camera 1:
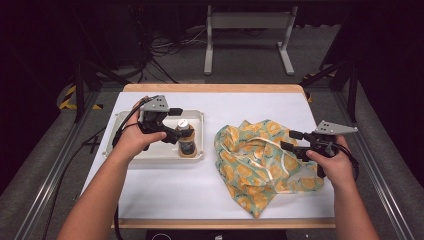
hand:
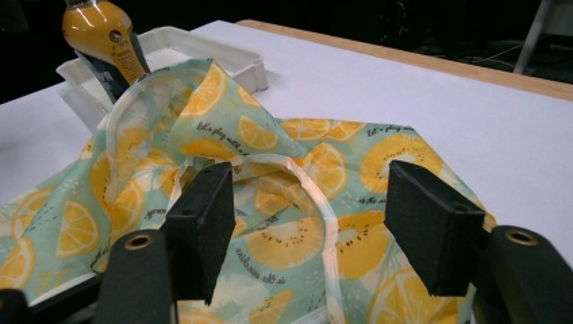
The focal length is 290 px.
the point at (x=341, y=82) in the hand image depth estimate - 0.380 metres
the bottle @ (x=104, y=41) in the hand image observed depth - 0.275 metres
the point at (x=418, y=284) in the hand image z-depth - 0.119 metres
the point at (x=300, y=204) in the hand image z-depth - 0.218 metres
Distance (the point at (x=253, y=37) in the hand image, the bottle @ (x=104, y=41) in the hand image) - 0.319 metres
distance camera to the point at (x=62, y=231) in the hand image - 0.143 metres
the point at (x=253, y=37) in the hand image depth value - 0.549 metres
